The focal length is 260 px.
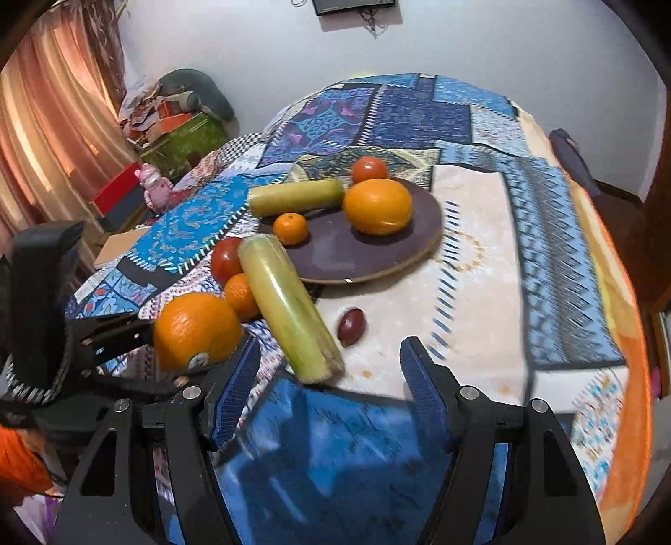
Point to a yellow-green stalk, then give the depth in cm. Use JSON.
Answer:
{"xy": [289, 308], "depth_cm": 16.6}

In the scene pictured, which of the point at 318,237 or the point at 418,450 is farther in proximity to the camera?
the point at 318,237

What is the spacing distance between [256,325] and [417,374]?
0.480 feet

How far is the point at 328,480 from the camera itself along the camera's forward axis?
0.115m

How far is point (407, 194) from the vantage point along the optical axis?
227mm

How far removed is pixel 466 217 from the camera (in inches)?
9.13

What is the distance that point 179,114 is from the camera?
1165 millimetres

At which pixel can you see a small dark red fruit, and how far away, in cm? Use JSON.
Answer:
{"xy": [351, 326], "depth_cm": 17.9}

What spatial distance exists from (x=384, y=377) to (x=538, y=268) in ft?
0.526

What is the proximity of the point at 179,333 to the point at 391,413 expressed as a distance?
0.451 feet

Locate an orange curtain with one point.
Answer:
(50, 117)

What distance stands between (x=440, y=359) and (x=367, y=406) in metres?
0.057

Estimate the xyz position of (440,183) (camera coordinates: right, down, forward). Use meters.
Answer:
(0.136, -0.114, 0.277)

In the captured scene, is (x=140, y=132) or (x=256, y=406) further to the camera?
(x=140, y=132)

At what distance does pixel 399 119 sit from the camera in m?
0.433

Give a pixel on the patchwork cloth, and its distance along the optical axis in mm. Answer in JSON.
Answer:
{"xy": [482, 273], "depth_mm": 190}

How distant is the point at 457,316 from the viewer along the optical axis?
17.1cm

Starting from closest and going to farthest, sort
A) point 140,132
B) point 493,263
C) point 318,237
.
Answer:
point 493,263, point 318,237, point 140,132

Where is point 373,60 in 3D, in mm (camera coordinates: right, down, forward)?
(237, -1126, 976)

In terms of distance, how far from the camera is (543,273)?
0.162m

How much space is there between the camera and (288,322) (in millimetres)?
163
